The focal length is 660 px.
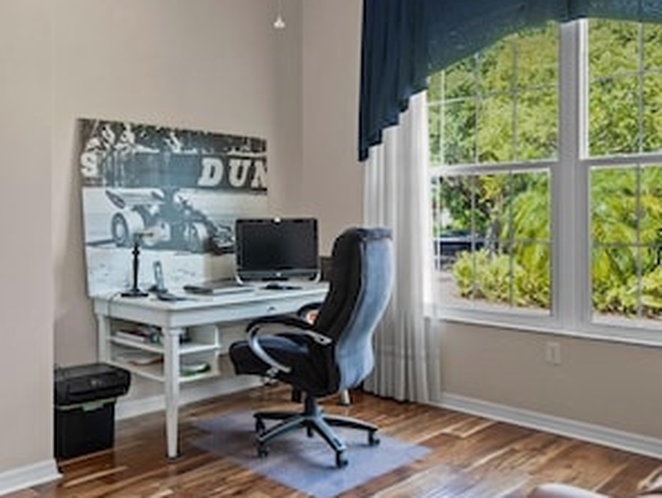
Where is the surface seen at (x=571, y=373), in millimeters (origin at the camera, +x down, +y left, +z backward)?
(654, -1232, -3850)

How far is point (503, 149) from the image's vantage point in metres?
4.07

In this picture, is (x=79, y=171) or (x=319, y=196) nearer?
(x=79, y=171)

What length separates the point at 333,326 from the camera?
10.2 ft

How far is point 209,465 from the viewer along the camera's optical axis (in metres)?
3.13

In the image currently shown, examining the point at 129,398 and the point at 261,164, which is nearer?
the point at 129,398

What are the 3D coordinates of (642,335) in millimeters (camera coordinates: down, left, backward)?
(419, -1501, -3647)

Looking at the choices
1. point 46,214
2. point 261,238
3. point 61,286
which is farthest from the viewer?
point 261,238

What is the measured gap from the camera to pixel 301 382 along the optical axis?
10.6 ft

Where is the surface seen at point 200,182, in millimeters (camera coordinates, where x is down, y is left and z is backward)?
(-425, 847, -4139)

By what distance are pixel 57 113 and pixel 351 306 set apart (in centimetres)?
189

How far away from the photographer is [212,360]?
12.3 feet

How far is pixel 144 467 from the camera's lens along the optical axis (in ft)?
10.0

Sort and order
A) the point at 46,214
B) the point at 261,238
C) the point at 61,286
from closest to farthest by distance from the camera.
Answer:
the point at 46,214, the point at 61,286, the point at 261,238

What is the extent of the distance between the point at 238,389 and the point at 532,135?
2393 millimetres

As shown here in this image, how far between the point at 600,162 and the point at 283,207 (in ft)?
6.66

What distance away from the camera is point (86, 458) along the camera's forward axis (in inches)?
123

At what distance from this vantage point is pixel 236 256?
13.4ft

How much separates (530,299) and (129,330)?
7.48 ft

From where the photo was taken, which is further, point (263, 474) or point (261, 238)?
point (261, 238)

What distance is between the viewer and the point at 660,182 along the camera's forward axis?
3623 mm

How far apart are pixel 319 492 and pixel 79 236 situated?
184 centimetres

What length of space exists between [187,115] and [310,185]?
3.69ft
